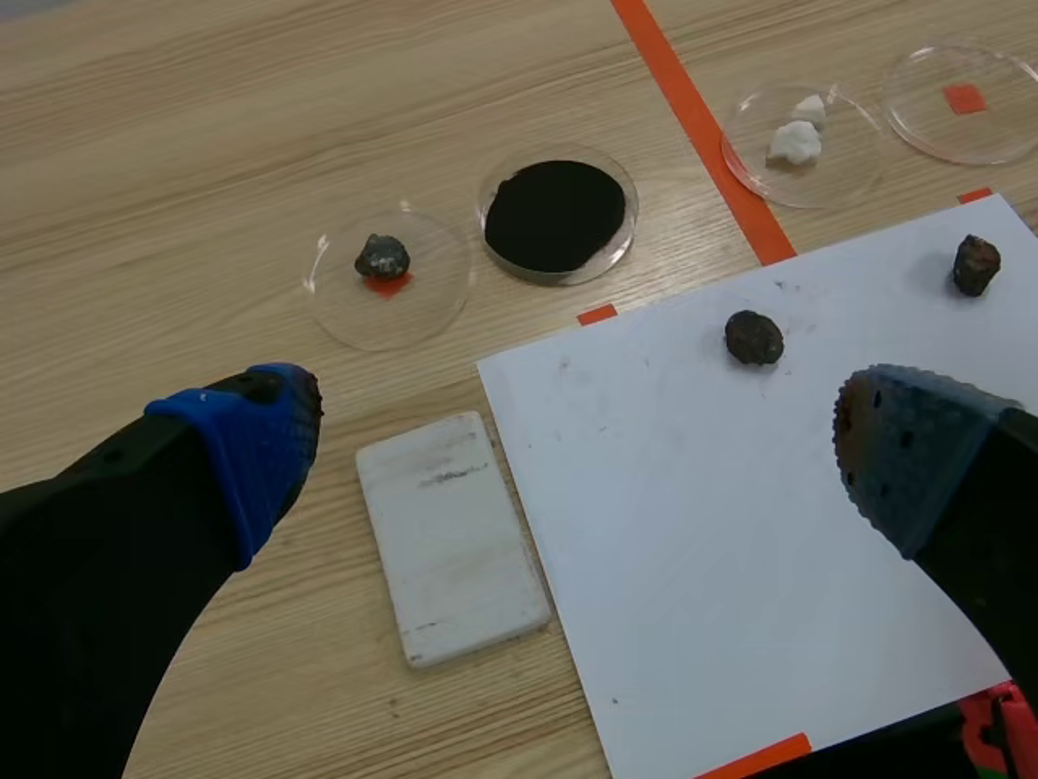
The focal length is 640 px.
The breadth of the white slab at [451, 534] is about 6 cm.
In this image, the depth of the white sheet at [763, 534] is roughly 28 cm.
Along the camera's viewing axis, the white slab at [451, 534] is 28 cm out.
Lengthwise, the white slab at [451, 534] comes in at around 10 cm.
